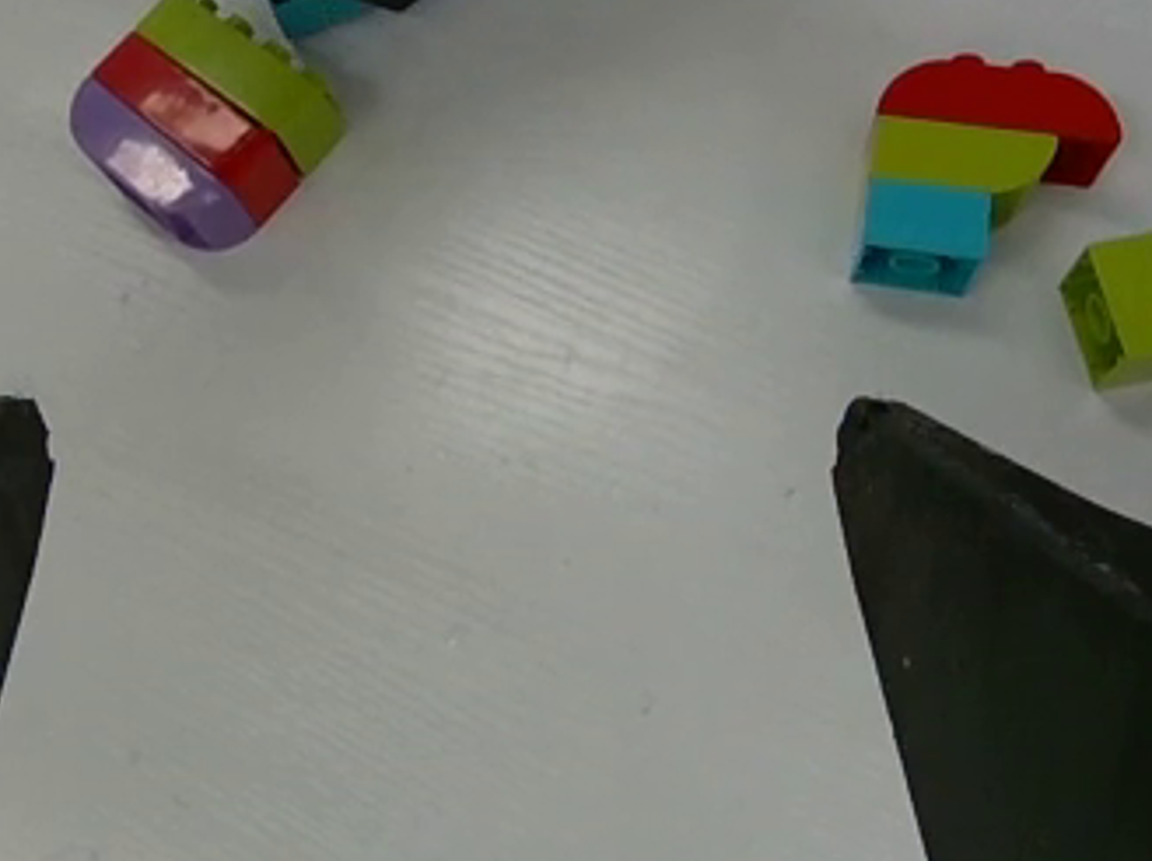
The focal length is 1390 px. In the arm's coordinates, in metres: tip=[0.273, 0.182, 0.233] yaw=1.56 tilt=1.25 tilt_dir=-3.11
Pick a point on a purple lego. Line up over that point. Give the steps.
Purple lego: at (138, 155)
Going straight down, the gripper lands at: (584, 655)
Offset right in the picture: about -0.123 m
Offset up in the picture: about 0.141 m
Picture right, in the arm's axes = (cos(yaw), sin(yaw)) = (cos(1.56), sin(1.56)) = (0.011, 1.000)
Picture up, in the arm's axes = (-sin(yaw), cos(yaw)) = (-1.000, 0.011)
Move = offset right * picture right + offset up * picture up = -0.123 * (0.011, 1.000) + 0.141 * (-1.000, 0.011) = (-0.142, -0.121) m
Target = tip + move = (0.273, 0.182) + (-0.142, -0.121) = (0.131, 0.061) m
Distance to move = sqrt((-0.142)^2 + (-0.121)^2) = 0.187 m
Already lined up (within 0.02 m)? 0.187 >= 0.02, so no
